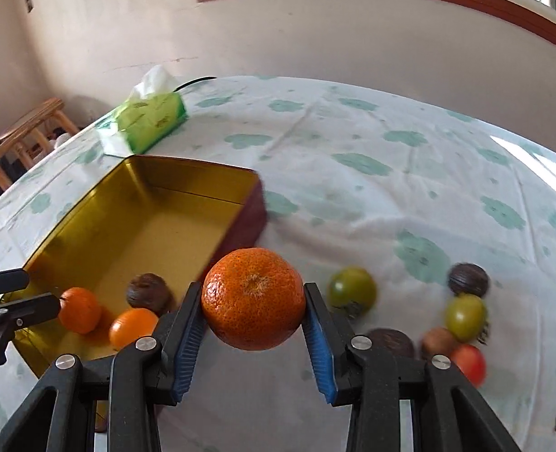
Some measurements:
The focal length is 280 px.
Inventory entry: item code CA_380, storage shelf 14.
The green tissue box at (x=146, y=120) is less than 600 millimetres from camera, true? Yep.
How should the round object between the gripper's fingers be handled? Gently, without squeezing or bruising it.
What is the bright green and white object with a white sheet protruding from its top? It is a pack of tissues.
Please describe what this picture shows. A black two-fingered gripper holds an orange citrus fruit above a table with a patterned cloth, beside a gold-lined box containing fruit, several loose fruits and a green pack of tissues.
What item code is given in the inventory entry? CA_380
